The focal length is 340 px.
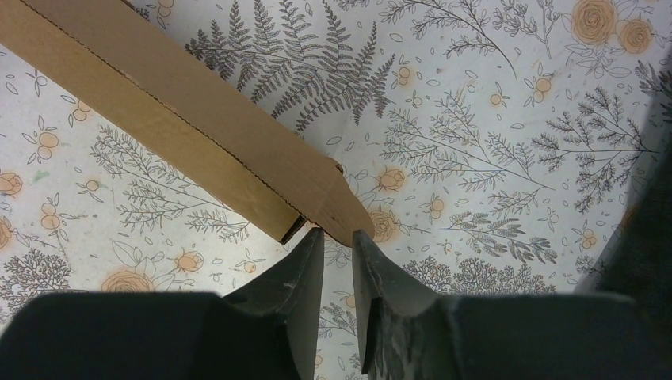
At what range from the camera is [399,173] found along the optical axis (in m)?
0.277

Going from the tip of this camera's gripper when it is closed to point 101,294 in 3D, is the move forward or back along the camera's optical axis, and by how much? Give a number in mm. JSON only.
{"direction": "back", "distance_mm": 115}

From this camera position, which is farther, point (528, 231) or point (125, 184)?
point (528, 231)

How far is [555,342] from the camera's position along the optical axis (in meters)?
0.031

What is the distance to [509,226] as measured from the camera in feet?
0.959

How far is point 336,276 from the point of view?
0.928 feet

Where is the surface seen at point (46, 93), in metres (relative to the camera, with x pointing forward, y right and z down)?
(0.243, -0.210, -0.072)

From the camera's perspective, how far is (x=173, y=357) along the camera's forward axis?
1.18 inches

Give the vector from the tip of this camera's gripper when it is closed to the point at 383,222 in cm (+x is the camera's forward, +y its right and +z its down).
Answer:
(13.1, 3.7, 0.5)

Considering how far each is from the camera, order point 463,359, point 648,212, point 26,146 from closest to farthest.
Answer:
point 463,359, point 26,146, point 648,212

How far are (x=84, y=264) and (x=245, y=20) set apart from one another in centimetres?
22.2

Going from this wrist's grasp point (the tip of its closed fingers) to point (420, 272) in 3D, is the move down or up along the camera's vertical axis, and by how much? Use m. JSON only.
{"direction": "down", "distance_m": 0.048}

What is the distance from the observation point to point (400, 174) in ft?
0.908

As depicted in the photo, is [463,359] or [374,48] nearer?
[463,359]

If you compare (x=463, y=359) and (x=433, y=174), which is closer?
(x=463, y=359)

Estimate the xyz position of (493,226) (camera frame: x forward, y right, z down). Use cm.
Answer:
(29.1, 13.1, 2.7)

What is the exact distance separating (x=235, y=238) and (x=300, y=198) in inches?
5.04

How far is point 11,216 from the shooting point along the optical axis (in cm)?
25.2

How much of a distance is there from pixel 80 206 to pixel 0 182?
2.19 inches

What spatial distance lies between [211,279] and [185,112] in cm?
16.4

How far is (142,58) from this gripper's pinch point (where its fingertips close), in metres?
0.119

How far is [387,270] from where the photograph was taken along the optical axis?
96 mm

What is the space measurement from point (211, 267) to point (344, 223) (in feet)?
0.478

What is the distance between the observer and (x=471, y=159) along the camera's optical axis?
28.1 cm

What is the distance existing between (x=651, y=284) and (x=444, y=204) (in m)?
0.162

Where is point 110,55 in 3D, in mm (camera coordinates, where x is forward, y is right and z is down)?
(147, -100, -60)

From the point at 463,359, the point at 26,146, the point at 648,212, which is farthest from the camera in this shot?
the point at 648,212
